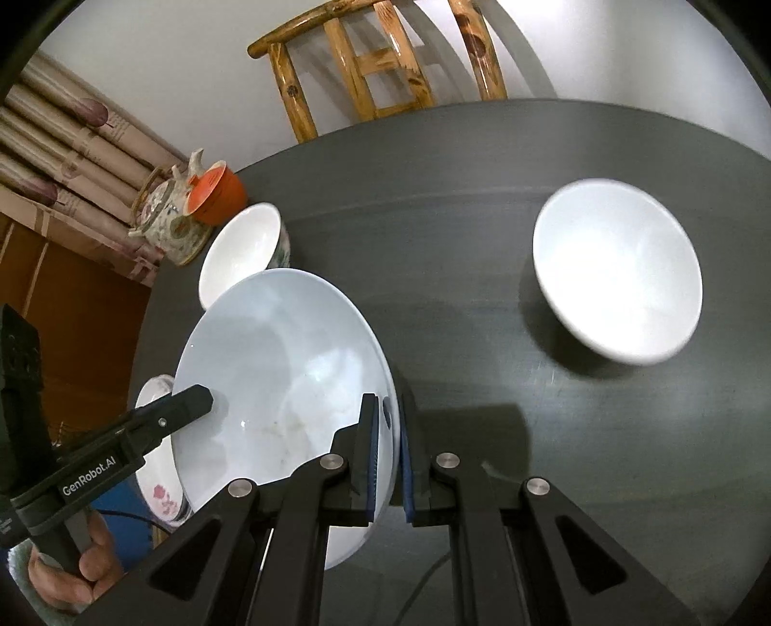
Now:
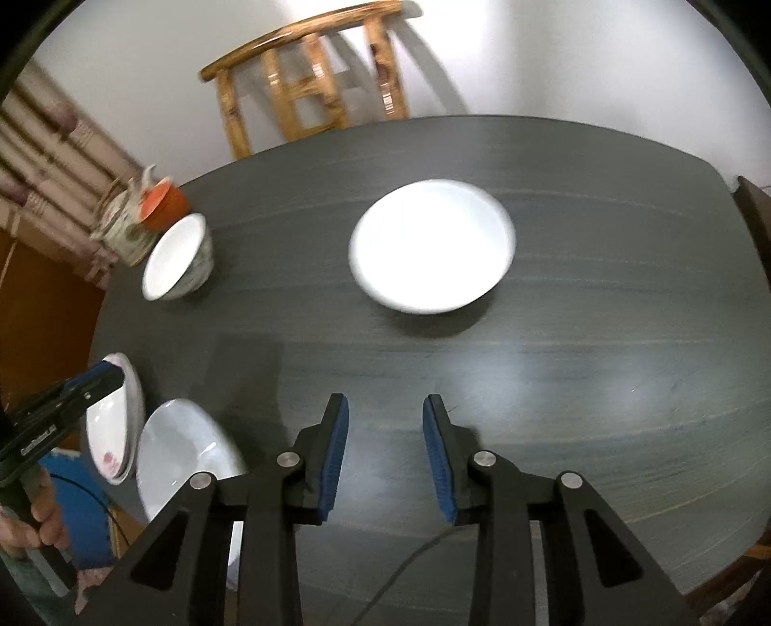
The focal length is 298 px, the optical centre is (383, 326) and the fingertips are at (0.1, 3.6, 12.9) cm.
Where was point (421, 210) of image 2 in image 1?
[591, 219]
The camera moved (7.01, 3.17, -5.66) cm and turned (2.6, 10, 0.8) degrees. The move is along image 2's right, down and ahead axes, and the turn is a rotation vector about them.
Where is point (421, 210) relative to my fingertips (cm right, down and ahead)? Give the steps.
In image 1: (591, 219)
Lens distortion: too large to triangulate
Depth by eye ~ 22.7 cm
Right of the camera ~ 3.1 cm
Down from the camera ~ -9.3 cm
From the fingertips = (right, down, depth) - fingertips = (3.1, -9.3, 22.7) - (0.1, 3.6, 12.9) = (3.0, -12.9, 9.8) cm
Is that point where the fingertips would close? no
